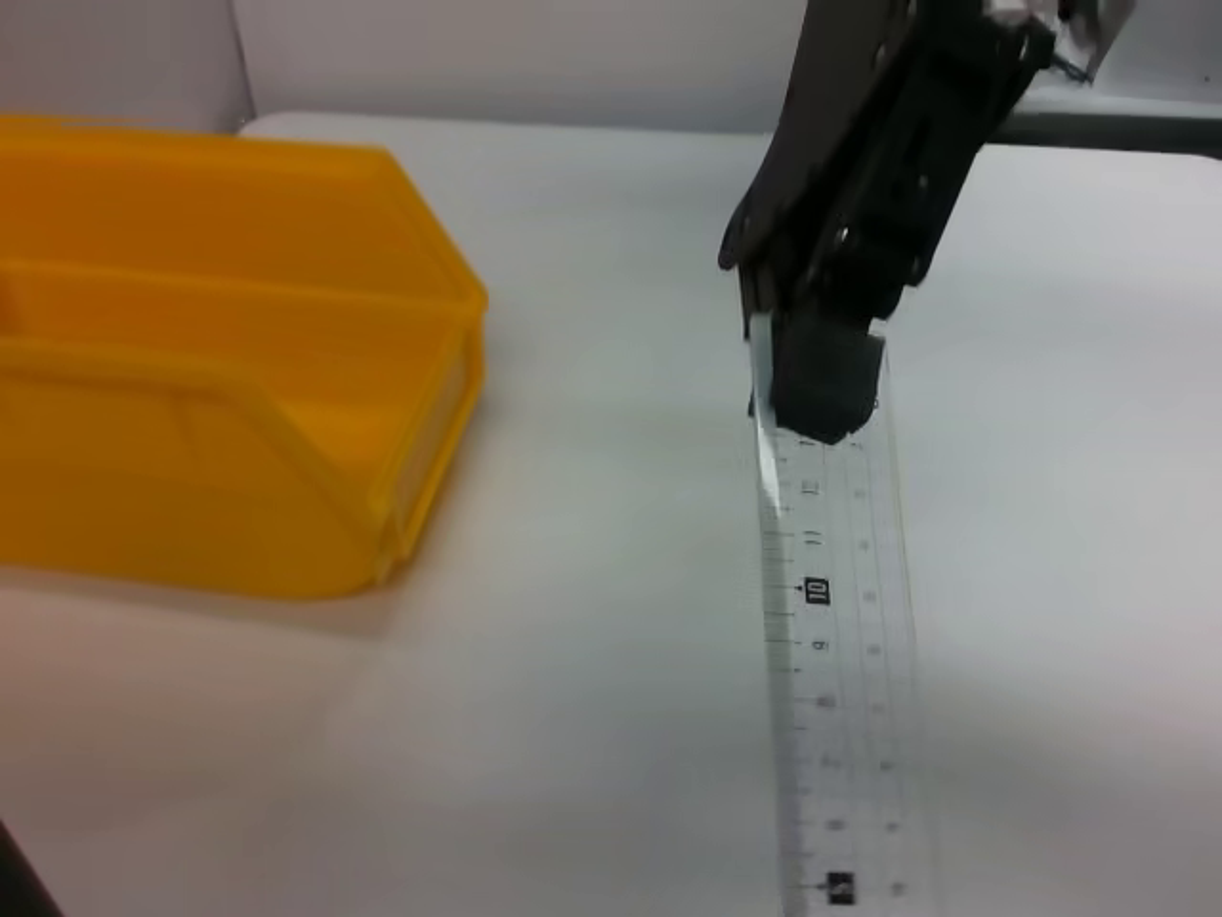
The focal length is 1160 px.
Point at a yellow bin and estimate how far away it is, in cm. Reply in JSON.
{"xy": [155, 400], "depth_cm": 35.7}
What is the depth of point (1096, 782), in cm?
36.4
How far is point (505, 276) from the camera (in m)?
0.588
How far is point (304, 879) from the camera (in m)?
0.343
